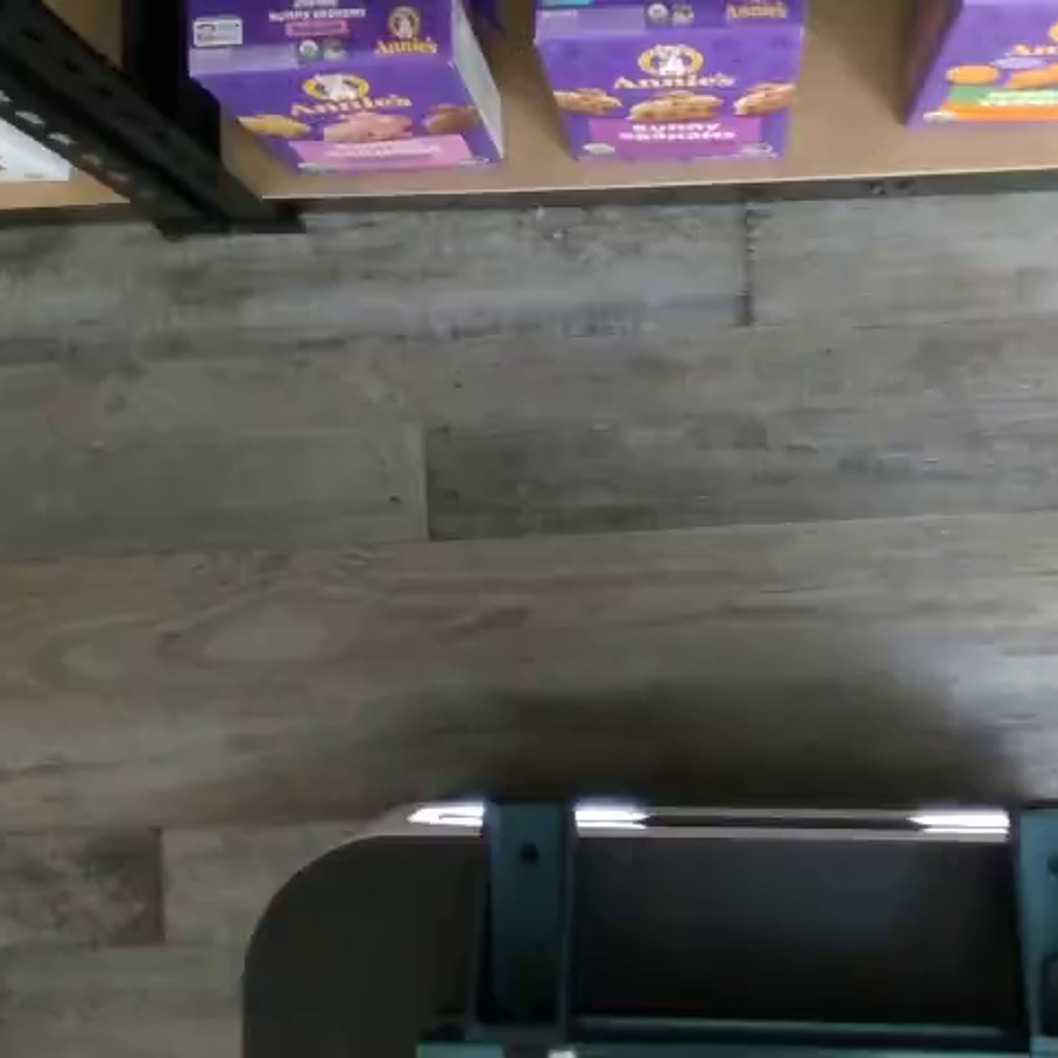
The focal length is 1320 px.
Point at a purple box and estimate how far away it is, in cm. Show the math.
Pixel: (657, 82)
Endpoints: (549, 80), (796, 80)
Size in pixels = 796 − 549 = 247 px
Actual size ≈ 13.7 cm
Depth = focal length × actual size ÷ size in pixels = 1320 × 13.7 ÷ 247 = 73.2 cm
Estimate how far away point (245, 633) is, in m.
0.96
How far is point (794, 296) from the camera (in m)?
0.95
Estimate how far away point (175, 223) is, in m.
0.95
